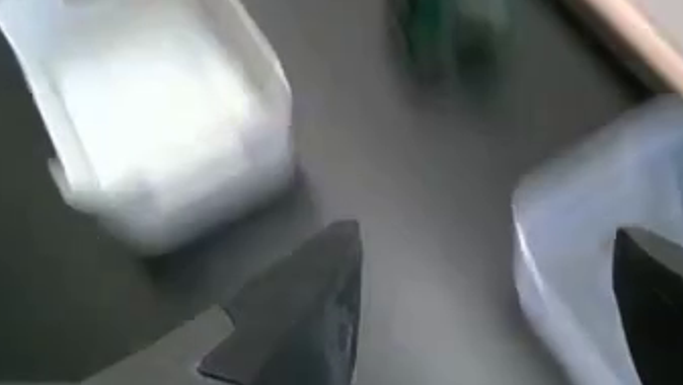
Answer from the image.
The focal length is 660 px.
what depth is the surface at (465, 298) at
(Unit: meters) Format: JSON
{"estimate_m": 0.402}
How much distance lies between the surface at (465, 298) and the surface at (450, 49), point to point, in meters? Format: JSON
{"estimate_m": 0.199}
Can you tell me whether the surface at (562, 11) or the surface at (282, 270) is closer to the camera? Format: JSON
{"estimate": "surface at (282, 270)"}
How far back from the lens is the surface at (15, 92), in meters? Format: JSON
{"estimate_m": 0.511}
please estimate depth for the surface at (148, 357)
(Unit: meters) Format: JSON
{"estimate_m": 0.067}
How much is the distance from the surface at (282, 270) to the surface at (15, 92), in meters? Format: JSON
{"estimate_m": 0.489}
